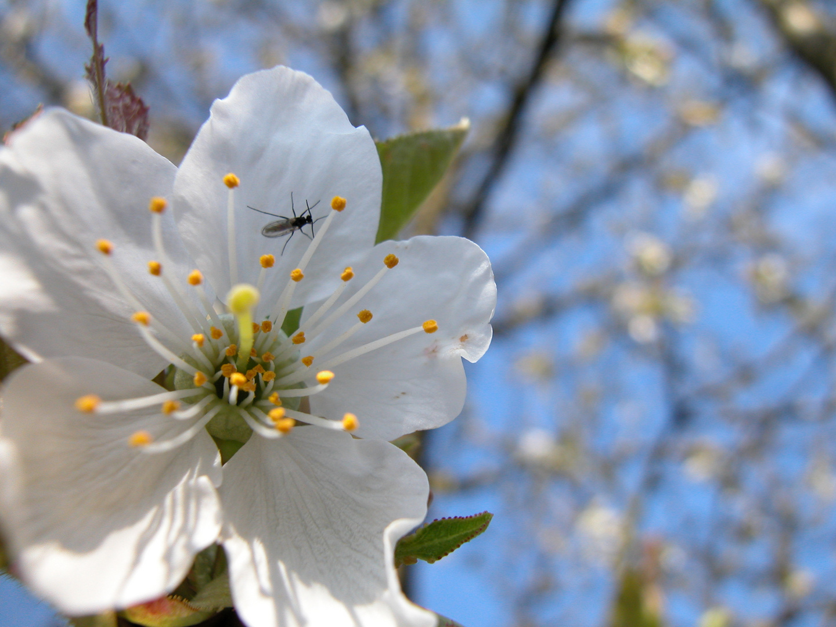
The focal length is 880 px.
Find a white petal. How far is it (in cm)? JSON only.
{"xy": [271, 169], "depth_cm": 4.5}
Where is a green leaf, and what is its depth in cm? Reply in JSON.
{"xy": [413, 172], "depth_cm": 5.3}
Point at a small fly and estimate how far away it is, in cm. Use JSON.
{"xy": [289, 222], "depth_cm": 4.7}
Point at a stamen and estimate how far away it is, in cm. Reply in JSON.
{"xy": [231, 226], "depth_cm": 4.4}
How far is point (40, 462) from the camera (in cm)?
3.6
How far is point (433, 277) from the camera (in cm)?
4.5
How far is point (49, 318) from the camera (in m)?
0.038
